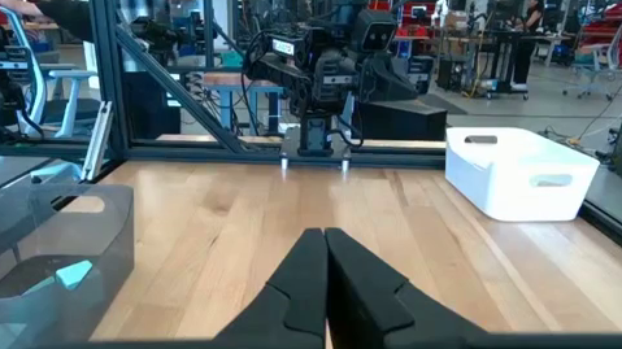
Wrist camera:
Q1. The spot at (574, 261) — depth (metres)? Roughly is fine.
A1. 0.48

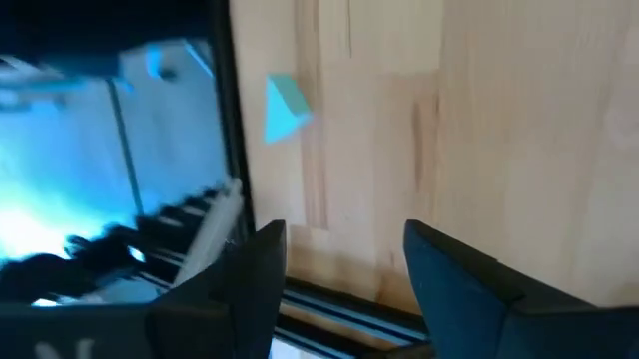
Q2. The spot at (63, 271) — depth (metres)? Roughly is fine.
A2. 0.42

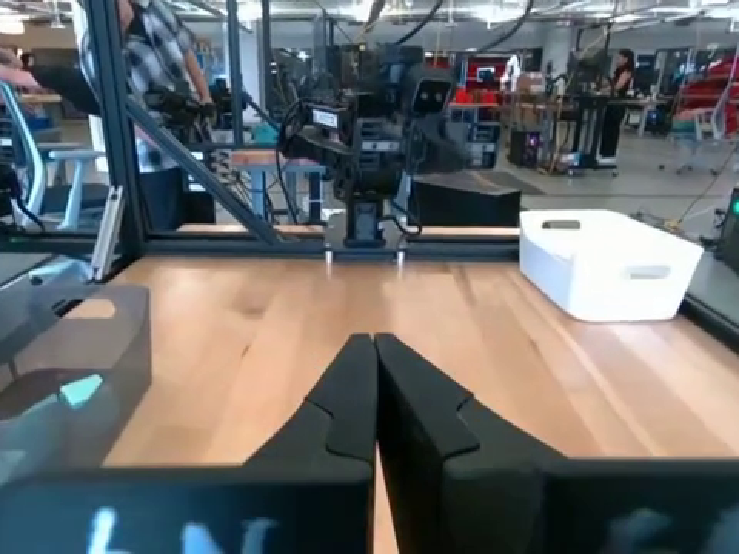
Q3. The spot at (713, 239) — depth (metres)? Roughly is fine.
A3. 3.79

